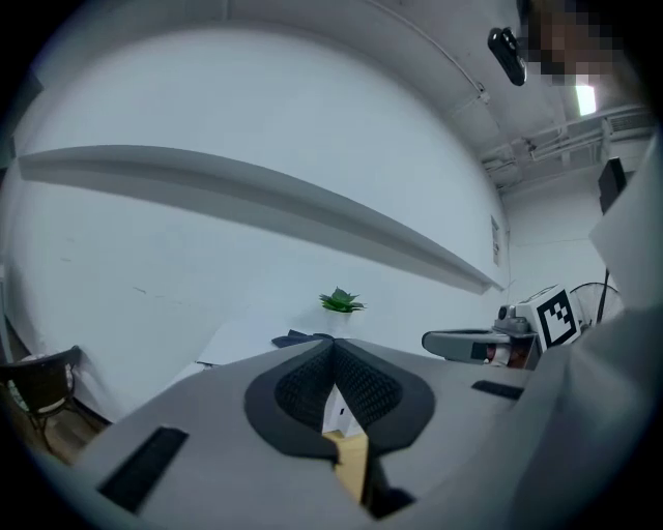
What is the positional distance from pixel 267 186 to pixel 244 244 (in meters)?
0.234

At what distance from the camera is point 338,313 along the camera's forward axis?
0.475 metres

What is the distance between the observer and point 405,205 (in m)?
0.635

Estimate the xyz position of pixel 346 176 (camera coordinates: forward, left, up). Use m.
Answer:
(0.523, -0.053, 0.322)

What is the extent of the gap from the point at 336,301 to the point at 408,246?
61.7cm

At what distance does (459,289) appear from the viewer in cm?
111.8

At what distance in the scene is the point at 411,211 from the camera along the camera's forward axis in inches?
25.55

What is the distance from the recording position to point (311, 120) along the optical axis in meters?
0.479

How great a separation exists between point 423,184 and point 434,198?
108 mm

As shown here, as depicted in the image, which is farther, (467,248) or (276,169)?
(467,248)

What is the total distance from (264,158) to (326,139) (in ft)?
0.835

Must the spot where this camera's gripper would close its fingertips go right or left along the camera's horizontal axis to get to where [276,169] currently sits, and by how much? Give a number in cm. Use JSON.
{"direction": "left", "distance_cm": 18.2}

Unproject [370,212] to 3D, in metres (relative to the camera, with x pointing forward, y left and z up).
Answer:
(0.593, -0.152, 0.207)

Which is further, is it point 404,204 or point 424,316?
point 424,316

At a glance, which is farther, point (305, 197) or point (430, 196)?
point (430, 196)

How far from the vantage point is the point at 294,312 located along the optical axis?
59.6cm

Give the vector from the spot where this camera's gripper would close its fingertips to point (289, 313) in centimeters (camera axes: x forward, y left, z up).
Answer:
(47.8, 17.4, -13.7)

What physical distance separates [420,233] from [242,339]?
0.797m

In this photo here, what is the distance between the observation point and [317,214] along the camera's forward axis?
648mm

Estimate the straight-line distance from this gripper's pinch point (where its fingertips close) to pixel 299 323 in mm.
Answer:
541

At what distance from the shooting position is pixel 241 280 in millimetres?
525

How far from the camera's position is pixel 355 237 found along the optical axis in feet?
2.355

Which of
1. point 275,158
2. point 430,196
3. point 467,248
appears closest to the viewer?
point 275,158

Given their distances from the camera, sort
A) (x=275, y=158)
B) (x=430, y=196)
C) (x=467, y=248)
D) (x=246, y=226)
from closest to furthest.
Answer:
(x=275, y=158) → (x=246, y=226) → (x=430, y=196) → (x=467, y=248)

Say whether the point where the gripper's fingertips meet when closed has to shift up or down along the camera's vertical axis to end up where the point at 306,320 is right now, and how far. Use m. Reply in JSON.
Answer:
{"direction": "down", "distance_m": 0.174}

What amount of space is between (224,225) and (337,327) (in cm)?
54.4

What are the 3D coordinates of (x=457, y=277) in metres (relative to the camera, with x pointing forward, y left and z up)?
(1.104, -1.050, -0.111)
